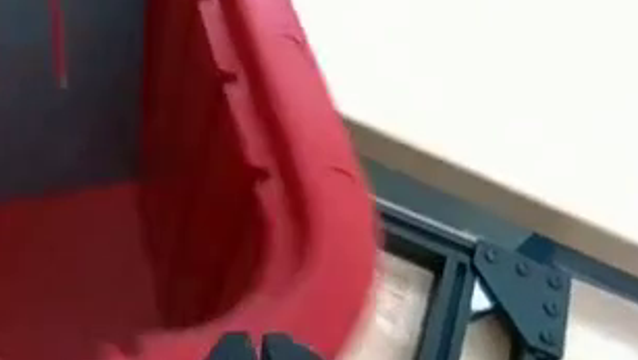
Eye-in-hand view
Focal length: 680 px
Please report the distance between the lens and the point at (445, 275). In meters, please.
0.434 meters
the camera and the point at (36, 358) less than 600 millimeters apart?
yep
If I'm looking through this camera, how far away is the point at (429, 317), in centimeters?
41.4 centimeters
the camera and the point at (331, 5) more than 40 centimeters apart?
yep
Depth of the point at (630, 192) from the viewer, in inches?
18.8 inches
